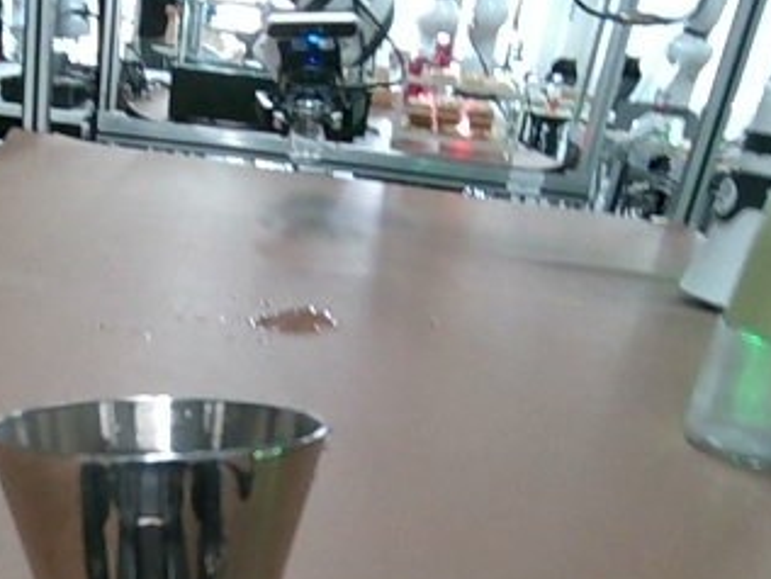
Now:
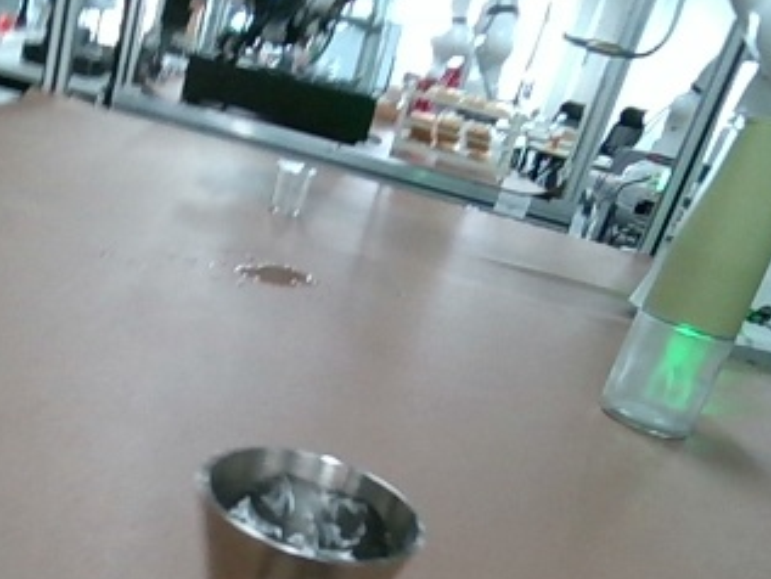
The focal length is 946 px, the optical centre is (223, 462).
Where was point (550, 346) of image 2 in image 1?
[609, 361]
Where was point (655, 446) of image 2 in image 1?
[757, 480]
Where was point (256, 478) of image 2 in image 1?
moved
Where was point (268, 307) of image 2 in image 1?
[293, 366]
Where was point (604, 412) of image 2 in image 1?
[689, 442]
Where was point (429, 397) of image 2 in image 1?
[492, 460]
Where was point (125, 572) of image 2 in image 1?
out of view
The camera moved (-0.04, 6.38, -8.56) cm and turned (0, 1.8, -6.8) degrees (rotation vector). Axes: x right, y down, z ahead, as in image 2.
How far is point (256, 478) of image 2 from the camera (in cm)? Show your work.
Match in image 1: it moved, so can't triangulate
Depth ≈ 20.4 cm
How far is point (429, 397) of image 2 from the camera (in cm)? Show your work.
Match in image 1: (492, 460)
Lens distortion: small
Without the rotation = (492, 460) rotated by (0, -1.8, 6.8) degrees = (459, 490)
Shift in y = 490 − 397 = 93 px
Pixels from centre = 490 − 462 = 28 px
Depth = (focal length × move down − pixels from centre × move ahead) / shift = (946 × 6.38 − 28 × (-8.56)) / 93 = (6035.48 − (-239.68)) / 93 = 6275.16 / 93 = 67.5 cm
